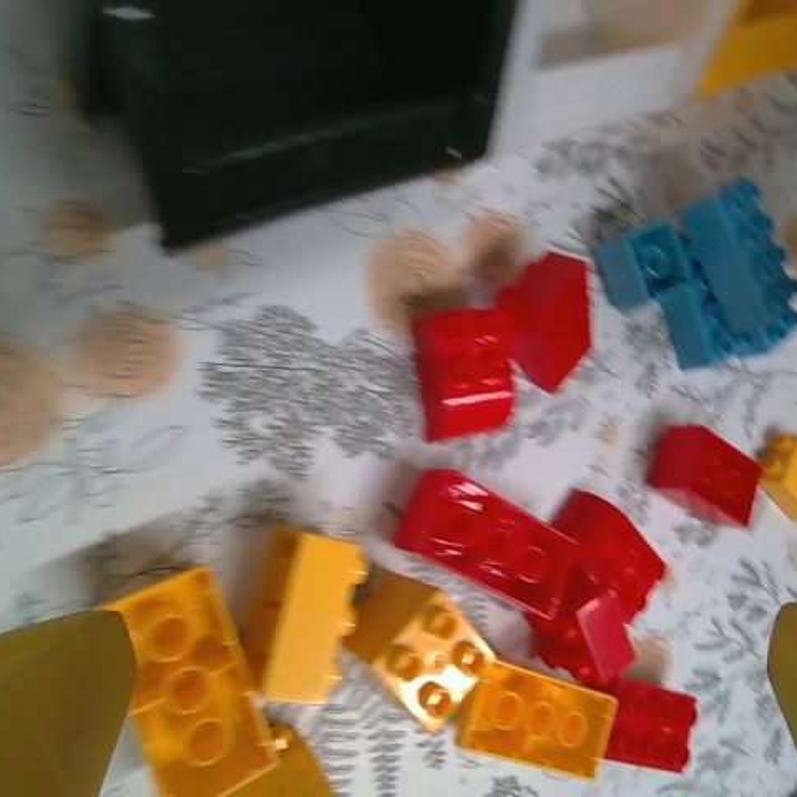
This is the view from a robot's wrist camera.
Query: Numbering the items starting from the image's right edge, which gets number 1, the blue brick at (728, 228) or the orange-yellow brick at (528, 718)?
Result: The blue brick.
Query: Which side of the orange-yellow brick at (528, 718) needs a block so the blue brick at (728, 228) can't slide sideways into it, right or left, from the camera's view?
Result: Right.
